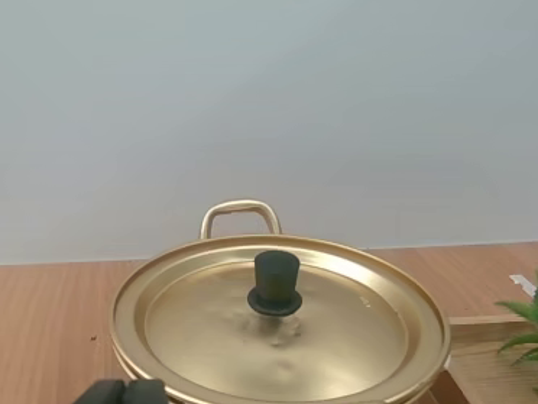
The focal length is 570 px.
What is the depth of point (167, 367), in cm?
26.1
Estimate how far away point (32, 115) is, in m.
0.432
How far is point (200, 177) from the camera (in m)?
0.466
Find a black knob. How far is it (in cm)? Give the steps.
Location: (272, 284)
Edges: (274, 251), (274, 316)
Apparent span = 316 - 251 = 65 px
Actual span ≈ 3.3 cm
Depth = focal length × actual span / apparent span = 570 × 3.3 / 65 = 28.9 cm
